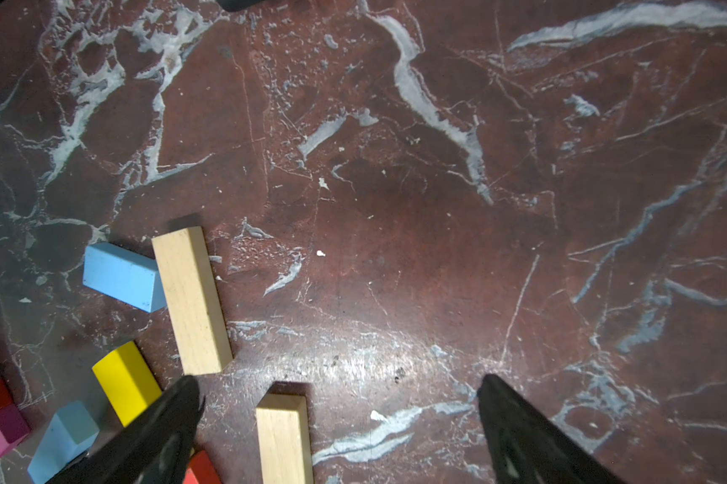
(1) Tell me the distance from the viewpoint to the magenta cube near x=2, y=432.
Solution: Approximately 24.0 cm.
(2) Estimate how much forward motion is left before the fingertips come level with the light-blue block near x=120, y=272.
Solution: Approximately 9.8 cm.
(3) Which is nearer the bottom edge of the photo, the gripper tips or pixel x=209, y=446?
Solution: Pixel x=209, y=446.
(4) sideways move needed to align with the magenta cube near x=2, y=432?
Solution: 28.4 cm to the left.
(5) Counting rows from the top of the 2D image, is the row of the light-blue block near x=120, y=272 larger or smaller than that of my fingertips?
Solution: Smaller.
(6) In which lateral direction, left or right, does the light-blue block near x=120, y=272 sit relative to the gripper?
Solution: Left.
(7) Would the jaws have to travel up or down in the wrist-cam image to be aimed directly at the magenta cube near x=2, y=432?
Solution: Down.
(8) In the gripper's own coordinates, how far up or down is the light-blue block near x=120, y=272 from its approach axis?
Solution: 2.6 cm down.
